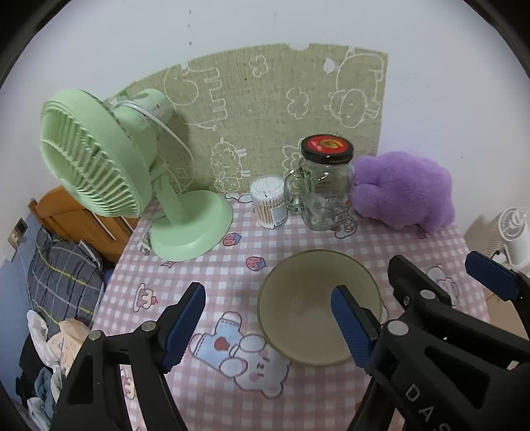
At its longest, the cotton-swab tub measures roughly 3.5 inches.
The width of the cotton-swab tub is 2.0 inches.
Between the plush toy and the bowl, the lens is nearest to the bowl.
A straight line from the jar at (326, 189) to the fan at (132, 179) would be 9.2 inches long.
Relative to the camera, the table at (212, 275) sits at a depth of 11.9 inches.
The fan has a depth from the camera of 6.5 inches.
